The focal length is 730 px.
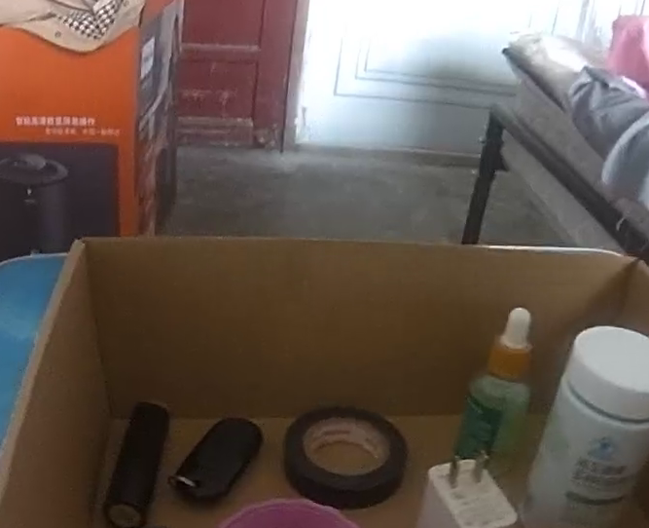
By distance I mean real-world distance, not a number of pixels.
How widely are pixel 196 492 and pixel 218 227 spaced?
134.1 cm

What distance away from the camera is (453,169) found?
2116 mm

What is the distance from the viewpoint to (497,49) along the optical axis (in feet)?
6.654

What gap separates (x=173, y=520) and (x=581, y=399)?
19.6cm

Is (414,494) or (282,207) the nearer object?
(414,494)

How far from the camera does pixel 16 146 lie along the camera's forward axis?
1.240 meters

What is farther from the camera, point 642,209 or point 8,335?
point 642,209

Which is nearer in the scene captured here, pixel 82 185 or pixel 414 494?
pixel 414 494

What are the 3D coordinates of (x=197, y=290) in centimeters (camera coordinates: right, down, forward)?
(-6.4, 1.2, 36.3)

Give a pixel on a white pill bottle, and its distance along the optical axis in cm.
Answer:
(599, 428), 28.7 cm

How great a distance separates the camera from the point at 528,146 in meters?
1.295

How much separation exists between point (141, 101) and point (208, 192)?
57.2 centimetres

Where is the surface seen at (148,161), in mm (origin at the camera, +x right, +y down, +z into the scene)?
(-344, -204, 1396)

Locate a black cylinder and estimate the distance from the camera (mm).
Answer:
[134, 464], 337 mm

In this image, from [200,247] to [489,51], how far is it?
6.109ft

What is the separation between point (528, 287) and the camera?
0.384 metres

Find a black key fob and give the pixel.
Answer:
[217,459]

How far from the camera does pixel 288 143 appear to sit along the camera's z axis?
6.853ft

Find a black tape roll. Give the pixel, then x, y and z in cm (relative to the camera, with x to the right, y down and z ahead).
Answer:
[343,457], at (0.9, 9.9, 36.9)

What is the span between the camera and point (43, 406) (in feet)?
0.834

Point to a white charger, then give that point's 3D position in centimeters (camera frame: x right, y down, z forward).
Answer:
(465, 520), at (5.7, 10.4, 28.2)

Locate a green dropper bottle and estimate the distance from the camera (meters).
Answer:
[497,398], 0.352 meters

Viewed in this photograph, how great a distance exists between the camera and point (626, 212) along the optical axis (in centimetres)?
86.6
